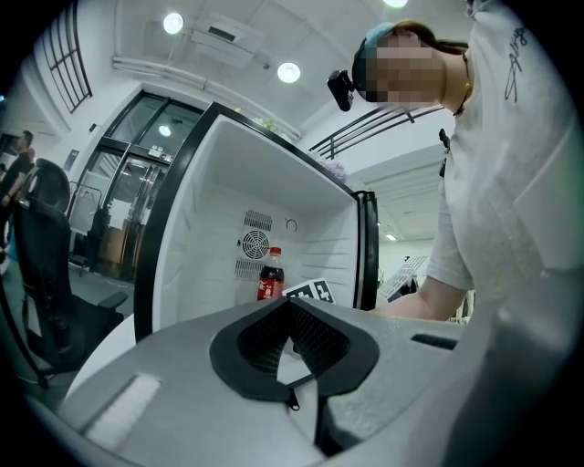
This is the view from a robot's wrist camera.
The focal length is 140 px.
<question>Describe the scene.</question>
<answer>A gripper faces an open, mostly empty fridge in a bright indoor space with ceiling lights. A person in a white top and a cap with a device mounted on it leans in from the right. Dark office seating and glass doors are visible on the left.</answer>
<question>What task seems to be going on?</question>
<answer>Someone seems to be using a gripper to put a drink into a fridge or take it out.</answer>
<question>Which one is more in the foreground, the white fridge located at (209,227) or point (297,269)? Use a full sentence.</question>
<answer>Between the white fridge located at (209,227) and point (297,269), the one that comes first in depth is the white fridge located at (209,227).</answer>
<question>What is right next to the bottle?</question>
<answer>A black-and-white patterned marker.</answer>
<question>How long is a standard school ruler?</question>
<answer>About 30 centimeters.</answer>
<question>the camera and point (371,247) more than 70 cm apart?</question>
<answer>no</answer>
